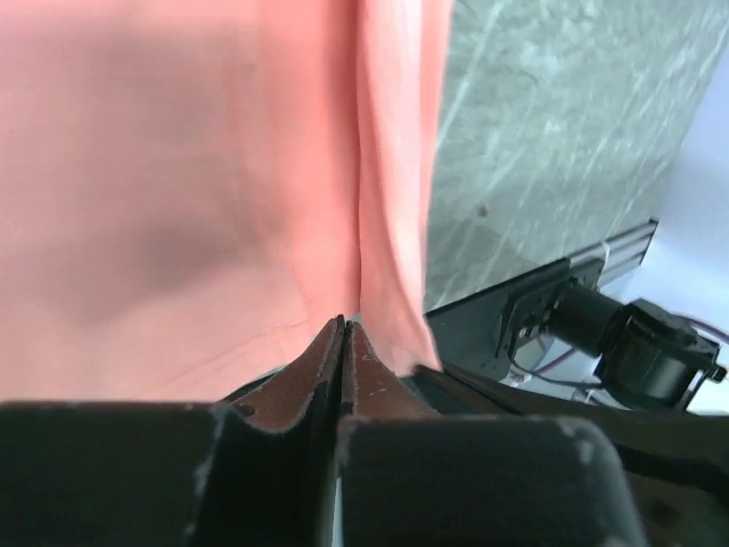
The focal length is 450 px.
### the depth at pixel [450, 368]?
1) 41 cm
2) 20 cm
2

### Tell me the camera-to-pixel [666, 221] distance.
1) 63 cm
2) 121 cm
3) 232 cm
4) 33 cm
1

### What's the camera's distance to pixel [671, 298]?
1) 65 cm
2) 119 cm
1

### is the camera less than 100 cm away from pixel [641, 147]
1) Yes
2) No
1

